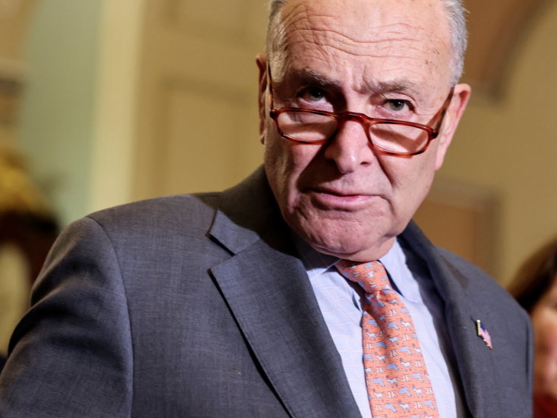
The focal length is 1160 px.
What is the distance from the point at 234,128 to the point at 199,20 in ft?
2.30

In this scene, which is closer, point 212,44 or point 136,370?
point 136,370

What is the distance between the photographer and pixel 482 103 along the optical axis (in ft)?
25.1

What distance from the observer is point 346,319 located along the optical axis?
1621mm

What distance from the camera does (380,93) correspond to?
1.54m

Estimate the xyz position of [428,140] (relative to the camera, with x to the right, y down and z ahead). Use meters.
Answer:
(0.20, -0.09, 1.58)

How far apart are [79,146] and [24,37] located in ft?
3.63

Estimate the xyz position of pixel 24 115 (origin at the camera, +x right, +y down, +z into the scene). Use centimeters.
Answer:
(-171, -63, 776)

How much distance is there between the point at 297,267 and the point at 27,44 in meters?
6.52

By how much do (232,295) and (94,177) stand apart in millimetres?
5507

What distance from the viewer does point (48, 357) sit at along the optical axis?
4.76 ft

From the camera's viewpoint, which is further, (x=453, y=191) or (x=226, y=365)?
(x=453, y=191)

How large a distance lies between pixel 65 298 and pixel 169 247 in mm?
163

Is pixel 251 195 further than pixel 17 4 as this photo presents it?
No

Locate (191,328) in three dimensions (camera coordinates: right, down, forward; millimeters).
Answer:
(-111, 153, 1485)

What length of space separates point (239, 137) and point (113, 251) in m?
5.74

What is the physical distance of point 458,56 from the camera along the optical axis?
168 cm

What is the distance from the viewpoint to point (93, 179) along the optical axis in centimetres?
694

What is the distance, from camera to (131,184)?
6.82 meters

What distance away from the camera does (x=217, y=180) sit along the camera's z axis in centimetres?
709

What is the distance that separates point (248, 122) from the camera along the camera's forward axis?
7278 mm
